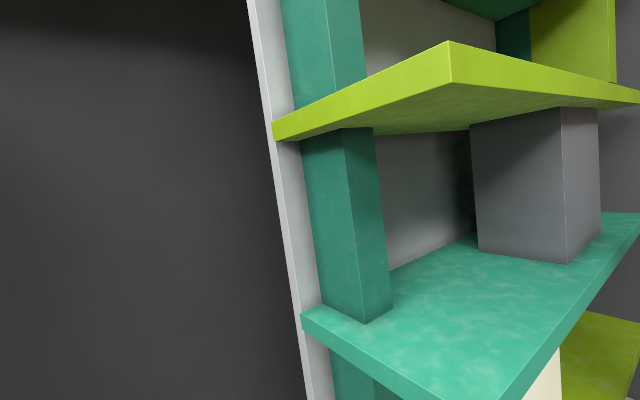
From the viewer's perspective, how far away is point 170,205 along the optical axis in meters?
1.045

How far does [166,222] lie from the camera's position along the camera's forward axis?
3.406 ft

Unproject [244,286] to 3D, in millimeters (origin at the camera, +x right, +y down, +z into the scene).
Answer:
(-314, 359, 1210)

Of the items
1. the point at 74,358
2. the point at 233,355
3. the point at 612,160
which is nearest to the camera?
the point at 74,358

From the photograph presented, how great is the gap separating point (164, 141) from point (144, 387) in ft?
2.807

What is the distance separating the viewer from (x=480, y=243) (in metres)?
1.031

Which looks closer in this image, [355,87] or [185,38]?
[355,87]

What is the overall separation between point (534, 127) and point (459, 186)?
0.412 meters

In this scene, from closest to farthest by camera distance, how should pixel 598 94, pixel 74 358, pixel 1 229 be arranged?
pixel 598 94 → pixel 1 229 → pixel 74 358

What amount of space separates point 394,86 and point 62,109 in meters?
0.997

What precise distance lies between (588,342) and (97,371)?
1.859 metres

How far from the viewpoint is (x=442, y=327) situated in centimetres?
62.3

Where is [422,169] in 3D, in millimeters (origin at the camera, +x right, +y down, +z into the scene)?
(379, -113, 1075)

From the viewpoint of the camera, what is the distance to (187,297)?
3.547ft

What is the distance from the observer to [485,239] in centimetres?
101.4

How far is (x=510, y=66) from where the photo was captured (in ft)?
1.455

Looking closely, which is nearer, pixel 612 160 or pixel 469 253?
pixel 469 253

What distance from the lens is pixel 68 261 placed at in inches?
34.79

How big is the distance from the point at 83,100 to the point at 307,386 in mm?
1088

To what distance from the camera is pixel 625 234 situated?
1.016 meters

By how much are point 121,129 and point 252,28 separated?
0.577m

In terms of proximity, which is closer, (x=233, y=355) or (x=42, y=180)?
(x=42, y=180)

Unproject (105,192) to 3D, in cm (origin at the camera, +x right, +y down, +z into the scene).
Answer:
(-68.9, -2.4, 93.5)
